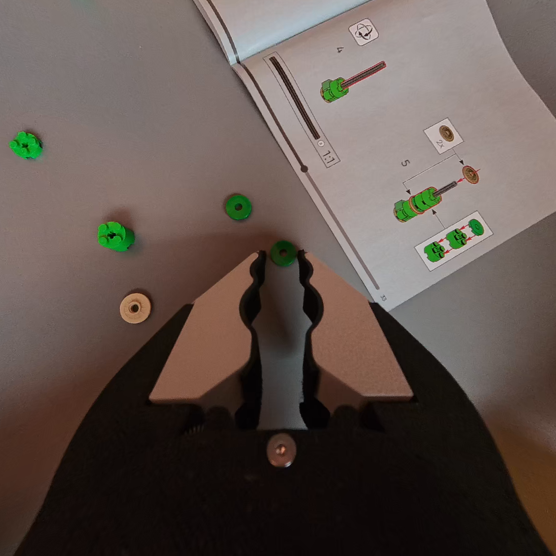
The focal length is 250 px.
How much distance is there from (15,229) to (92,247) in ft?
0.161

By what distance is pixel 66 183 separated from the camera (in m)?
0.163

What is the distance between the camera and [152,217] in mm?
160

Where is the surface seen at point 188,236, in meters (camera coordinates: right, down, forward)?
(-0.055, -0.026, 0.158)

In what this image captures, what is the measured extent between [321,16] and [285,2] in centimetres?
2.6

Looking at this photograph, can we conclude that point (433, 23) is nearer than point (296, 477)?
No

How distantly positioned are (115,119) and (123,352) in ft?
0.494

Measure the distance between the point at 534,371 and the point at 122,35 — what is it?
34.6 cm

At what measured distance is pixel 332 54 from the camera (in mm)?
168

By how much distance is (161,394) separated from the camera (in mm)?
66

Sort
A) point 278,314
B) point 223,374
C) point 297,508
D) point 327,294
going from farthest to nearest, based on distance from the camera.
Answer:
point 278,314 > point 327,294 > point 223,374 > point 297,508

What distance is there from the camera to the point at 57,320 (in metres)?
0.152

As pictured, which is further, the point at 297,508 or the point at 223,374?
the point at 223,374

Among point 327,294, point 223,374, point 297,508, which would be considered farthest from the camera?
point 327,294

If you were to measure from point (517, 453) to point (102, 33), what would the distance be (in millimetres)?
376

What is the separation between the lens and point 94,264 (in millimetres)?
157

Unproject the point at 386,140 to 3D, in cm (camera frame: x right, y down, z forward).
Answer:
(7.4, -9.2, 16.4)

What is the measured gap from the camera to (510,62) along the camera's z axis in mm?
170

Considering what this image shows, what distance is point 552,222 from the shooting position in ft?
0.513

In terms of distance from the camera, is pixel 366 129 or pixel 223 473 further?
pixel 366 129

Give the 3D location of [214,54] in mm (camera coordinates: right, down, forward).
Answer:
(-43, -155, 174)

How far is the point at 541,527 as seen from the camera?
0.134 meters

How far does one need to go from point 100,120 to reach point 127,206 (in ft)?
0.207
